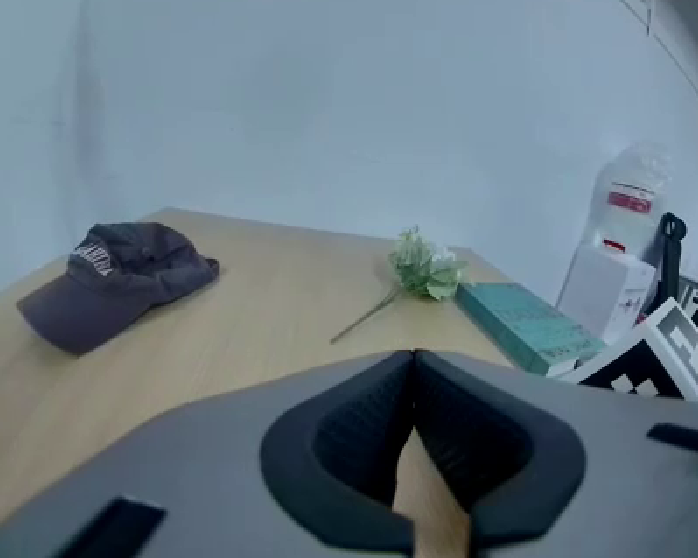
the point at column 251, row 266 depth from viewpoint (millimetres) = 564
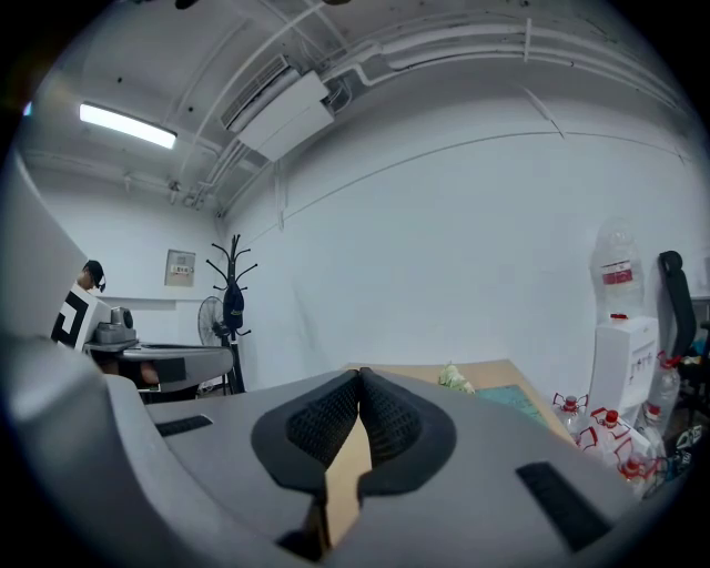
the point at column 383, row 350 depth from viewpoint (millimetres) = 1163
